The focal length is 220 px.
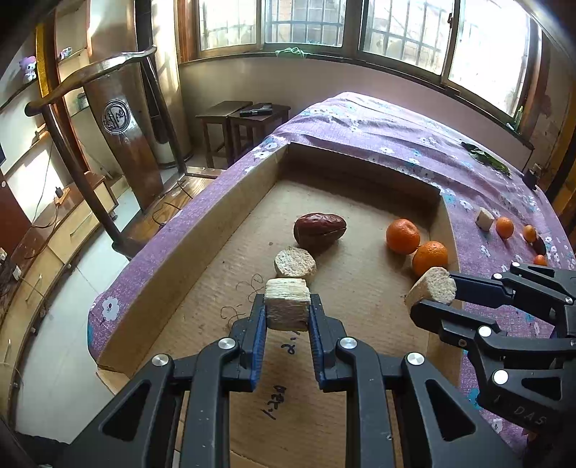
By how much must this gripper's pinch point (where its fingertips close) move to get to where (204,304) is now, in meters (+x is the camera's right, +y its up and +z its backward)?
(-0.062, -0.011, -0.023)

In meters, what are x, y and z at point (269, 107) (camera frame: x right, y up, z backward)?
(-0.119, 0.862, -1.222)

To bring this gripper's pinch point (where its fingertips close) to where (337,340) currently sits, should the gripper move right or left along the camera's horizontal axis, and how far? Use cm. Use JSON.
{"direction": "right", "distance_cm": 2.0}

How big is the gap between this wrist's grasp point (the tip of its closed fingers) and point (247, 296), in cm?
4.2

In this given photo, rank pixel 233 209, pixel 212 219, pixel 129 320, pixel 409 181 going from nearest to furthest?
pixel 129 320
pixel 212 219
pixel 233 209
pixel 409 181

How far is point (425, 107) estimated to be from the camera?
0.94 meters

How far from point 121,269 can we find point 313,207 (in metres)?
1.28

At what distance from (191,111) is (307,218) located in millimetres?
1987

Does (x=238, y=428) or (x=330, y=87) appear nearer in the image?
(x=238, y=428)

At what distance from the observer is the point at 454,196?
0.28 meters

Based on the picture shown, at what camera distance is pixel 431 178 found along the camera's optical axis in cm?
29.9

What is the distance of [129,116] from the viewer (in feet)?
1.45

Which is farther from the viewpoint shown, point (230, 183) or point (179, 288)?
point (230, 183)

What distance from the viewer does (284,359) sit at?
0.13 meters

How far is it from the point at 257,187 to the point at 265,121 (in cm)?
114.1

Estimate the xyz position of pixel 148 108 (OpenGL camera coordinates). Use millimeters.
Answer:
(-1064, 1021, -1206)

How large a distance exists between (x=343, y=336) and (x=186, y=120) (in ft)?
6.57

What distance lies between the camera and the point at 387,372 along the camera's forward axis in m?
0.06

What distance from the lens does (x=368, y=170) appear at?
0.793 feet

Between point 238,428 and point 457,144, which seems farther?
point 457,144

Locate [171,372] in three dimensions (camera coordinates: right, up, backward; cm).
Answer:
(-4.2, -4.7, -6.1)

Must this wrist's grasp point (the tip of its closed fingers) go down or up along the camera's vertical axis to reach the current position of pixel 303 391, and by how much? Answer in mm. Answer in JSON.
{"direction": "down", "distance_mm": 59}

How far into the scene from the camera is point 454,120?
0.89 meters

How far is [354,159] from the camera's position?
0.790 feet

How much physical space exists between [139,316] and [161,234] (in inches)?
4.13

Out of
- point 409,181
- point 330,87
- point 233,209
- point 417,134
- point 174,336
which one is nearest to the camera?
point 174,336

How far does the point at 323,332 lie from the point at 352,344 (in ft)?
0.05
